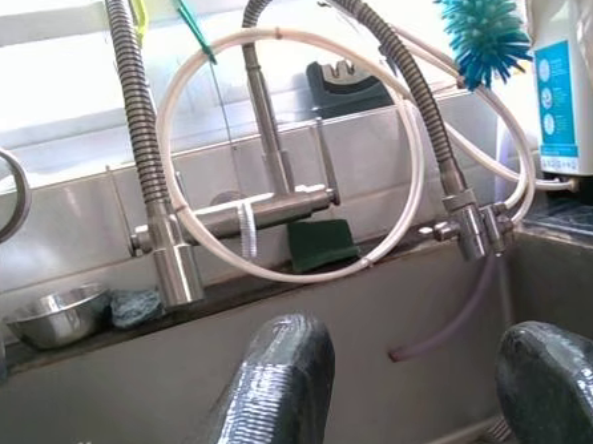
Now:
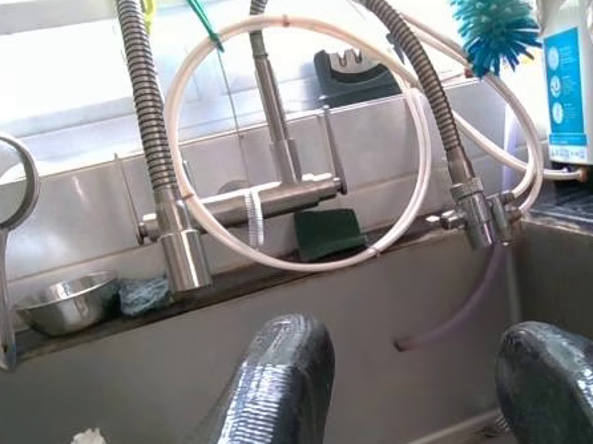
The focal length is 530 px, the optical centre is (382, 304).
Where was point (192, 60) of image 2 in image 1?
[184, 72]
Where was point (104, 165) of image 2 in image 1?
[95, 177]
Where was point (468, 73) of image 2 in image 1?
[460, 85]
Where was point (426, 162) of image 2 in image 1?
[418, 173]
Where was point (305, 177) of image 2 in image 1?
[297, 188]
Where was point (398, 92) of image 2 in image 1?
[390, 103]
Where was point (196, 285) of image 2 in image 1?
[188, 299]
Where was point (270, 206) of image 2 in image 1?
[263, 217]
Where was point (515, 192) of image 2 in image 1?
[507, 203]
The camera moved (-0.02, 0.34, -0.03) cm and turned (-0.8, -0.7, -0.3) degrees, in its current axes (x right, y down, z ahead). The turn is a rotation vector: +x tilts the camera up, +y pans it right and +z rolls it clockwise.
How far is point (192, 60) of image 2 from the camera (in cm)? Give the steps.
In image 1: (184, 72)
Lens distortion: small
With the camera's turn undone = (184, 72) rotated by (0.8, 0.7, 0.3) degrees = (191, 63)
Parallax in y = 63 - 60 = 3 px, too small to triangulate
Estimated depth ~ 42.0 cm
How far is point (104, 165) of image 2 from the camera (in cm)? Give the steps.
In image 1: (95, 177)
Lens distortion: small
With the camera's turn undone = (95, 177) rotated by (0.8, 0.7, 0.3) degrees = (103, 169)
Parallax in y = 169 - 165 = 4 px, too small to triangulate
Estimated depth ~ 45.8 cm
